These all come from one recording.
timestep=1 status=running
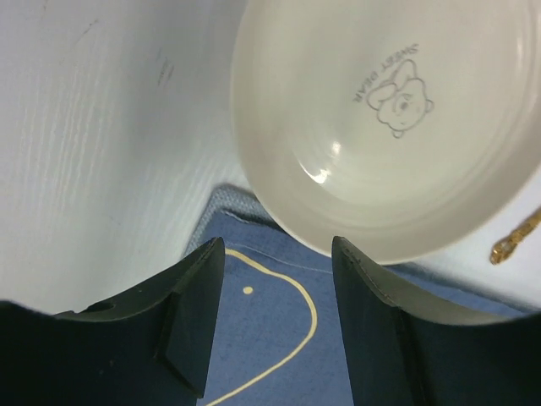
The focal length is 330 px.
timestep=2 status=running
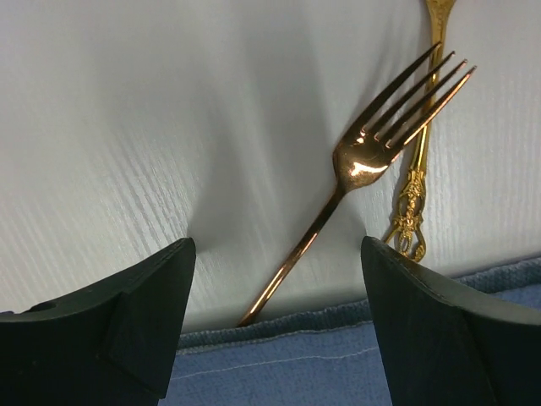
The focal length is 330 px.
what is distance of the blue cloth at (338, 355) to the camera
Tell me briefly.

Around 0.163 m.

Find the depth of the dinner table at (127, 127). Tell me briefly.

Looks like 0.127 m.

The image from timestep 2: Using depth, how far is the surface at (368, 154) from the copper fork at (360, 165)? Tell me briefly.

Straight line: 0.005 m.

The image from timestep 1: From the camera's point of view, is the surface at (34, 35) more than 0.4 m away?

No.

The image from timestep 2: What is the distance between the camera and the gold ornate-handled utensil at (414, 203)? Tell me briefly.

Around 0.137 m.

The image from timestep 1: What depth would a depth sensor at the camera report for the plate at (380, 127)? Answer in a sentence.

Its depth is about 0.198 m.

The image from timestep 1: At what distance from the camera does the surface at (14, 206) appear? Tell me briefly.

Maybe 0.176 m.

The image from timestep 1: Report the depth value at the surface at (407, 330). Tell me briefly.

Around 0.061 m.

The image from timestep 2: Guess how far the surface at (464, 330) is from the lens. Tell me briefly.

Roughly 0.066 m.

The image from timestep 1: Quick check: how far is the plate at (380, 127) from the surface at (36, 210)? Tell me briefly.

About 0.201 m apart.

